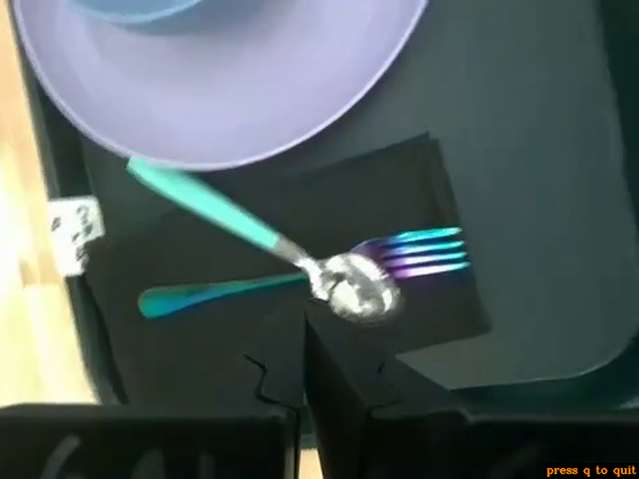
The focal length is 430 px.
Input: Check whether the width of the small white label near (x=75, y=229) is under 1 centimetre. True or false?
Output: False
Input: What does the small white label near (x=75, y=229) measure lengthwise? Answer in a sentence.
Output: At its longest, the small white label near (x=75, y=229) measures roughly 5.2 centimetres.
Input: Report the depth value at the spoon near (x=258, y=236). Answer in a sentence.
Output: The spoon near (x=258, y=236) lies at roughly 26.3 centimetres from the camera.
